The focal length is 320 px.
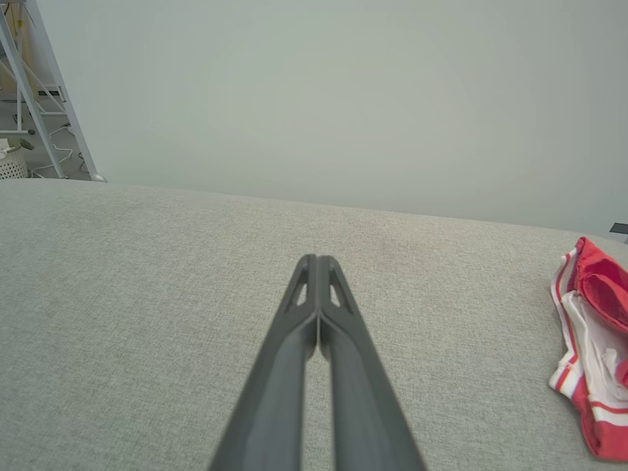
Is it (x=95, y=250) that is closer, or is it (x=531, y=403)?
(x=531, y=403)

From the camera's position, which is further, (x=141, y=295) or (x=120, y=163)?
(x=120, y=163)

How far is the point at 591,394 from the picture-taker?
8.19 inches

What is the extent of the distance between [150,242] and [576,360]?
1.319 ft

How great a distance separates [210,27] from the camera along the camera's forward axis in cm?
54.8

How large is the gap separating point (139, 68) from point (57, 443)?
2.168 feet

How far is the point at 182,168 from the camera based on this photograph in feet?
2.396

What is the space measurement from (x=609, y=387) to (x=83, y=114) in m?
0.970

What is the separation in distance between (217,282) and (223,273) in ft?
0.045

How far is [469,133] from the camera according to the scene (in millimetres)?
555

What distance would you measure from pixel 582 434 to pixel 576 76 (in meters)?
0.513

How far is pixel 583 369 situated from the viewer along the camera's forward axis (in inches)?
8.89

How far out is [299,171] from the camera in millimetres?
666

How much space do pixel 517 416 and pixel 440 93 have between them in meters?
0.482

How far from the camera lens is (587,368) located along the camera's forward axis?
0.224 metres

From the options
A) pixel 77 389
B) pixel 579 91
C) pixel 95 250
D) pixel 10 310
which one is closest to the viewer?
pixel 77 389

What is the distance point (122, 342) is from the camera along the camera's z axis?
244mm

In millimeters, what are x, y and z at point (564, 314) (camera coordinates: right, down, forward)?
(218, 69, 279)

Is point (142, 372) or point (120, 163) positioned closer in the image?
point (142, 372)

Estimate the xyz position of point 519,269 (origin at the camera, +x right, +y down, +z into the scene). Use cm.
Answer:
(21.6, 3.6, 34.0)

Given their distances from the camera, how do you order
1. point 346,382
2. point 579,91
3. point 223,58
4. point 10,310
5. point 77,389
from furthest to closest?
1. point 223,58
2. point 579,91
3. point 10,310
4. point 77,389
5. point 346,382

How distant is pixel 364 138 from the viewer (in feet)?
1.961

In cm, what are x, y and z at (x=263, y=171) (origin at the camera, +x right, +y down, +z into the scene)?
(-10.9, -13.7, 68.4)
